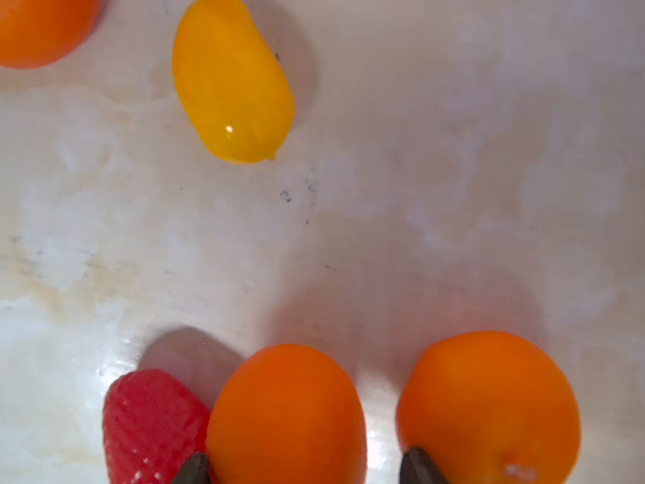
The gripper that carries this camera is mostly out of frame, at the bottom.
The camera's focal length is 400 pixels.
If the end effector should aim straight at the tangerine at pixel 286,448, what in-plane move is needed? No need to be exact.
left: 5 mm, up: 14 mm

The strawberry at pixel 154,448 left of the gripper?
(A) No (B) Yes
B

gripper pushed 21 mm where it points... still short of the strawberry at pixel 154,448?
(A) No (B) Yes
A

